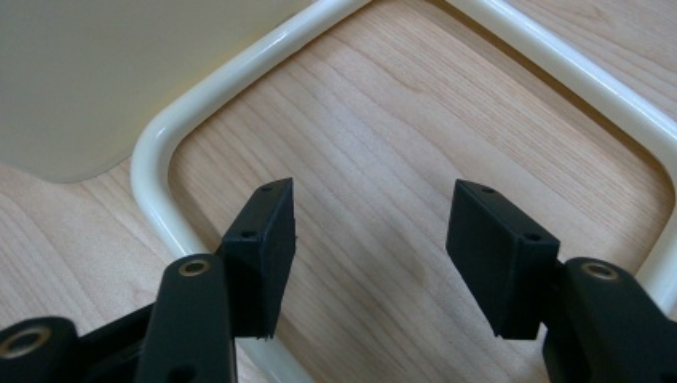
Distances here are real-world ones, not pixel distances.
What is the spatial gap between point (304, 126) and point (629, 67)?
14.7cm

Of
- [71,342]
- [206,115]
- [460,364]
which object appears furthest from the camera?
[206,115]

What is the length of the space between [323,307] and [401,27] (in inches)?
4.92

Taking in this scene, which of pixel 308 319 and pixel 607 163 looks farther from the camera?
pixel 607 163

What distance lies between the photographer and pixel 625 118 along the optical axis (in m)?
0.13

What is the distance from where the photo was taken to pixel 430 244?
0.12m

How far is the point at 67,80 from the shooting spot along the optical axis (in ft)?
0.31

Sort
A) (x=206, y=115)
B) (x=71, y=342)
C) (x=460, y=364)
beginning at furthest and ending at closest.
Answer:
1. (x=206, y=115)
2. (x=460, y=364)
3. (x=71, y=342)

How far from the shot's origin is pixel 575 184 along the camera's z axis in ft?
0.44

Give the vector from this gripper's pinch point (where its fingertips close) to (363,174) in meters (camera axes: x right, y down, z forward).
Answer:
(0.001, -0.013, 0.019)

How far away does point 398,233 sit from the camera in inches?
4.89

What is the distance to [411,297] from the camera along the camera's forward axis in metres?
0.12

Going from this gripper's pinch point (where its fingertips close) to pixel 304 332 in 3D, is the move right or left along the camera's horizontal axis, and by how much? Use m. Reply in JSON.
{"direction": "left", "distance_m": 0.020}

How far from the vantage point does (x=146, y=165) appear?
0.385ft

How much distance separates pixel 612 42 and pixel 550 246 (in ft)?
0.48

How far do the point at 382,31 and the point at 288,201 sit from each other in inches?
4.08

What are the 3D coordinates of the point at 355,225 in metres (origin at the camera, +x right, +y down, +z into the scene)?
(0.006, 0.013, 0.125)

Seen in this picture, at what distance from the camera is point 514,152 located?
13.7 centimetres

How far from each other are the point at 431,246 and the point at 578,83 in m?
0.09

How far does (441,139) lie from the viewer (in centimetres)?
13.8

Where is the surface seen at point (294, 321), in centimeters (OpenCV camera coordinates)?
(-1.4, 4.3, 11.3)

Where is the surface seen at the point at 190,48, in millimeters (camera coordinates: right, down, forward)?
(-50, -49, 118)

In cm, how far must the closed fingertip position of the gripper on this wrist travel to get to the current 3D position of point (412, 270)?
2.8

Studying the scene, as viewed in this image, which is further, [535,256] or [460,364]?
[460,364]

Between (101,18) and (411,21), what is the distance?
0.401 ft

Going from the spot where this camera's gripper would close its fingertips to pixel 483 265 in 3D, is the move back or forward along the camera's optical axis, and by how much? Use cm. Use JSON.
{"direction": "back", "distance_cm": 3.1}
